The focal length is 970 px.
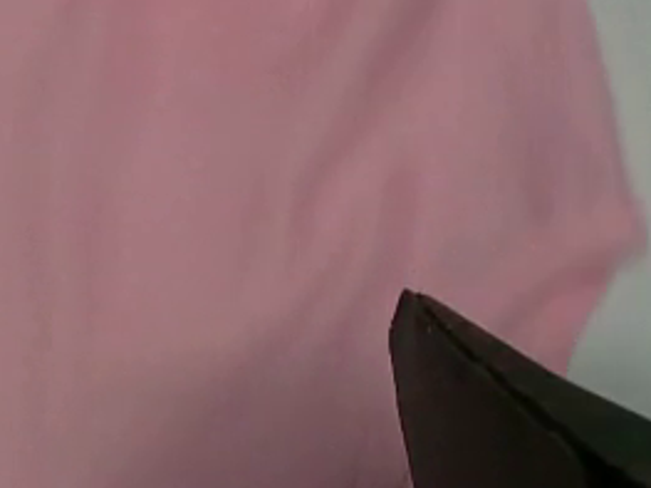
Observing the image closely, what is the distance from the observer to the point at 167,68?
301mm

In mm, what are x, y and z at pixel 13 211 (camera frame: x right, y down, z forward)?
(-101, -10, 303)

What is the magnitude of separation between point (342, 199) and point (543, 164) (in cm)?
5.9

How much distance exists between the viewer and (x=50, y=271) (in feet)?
0.990

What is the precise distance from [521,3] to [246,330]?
0.419 ft

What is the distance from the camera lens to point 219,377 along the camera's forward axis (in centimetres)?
29.9

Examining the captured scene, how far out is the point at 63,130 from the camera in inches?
11.90

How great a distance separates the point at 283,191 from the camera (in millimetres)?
299

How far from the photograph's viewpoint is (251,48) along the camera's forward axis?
0.986 ft

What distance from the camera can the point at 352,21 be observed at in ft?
0.983

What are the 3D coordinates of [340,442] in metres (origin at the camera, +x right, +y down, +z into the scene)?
(0.004, 0.059, 0.297)

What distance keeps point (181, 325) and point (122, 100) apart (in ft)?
0.242

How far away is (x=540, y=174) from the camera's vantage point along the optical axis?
0.296 meters

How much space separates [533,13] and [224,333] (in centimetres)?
13.3

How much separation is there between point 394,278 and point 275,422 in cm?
5.6

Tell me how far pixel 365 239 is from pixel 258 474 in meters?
0.078

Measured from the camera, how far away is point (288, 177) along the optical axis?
0.299 meters

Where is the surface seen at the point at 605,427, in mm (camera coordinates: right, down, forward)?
(27, 18, 100)
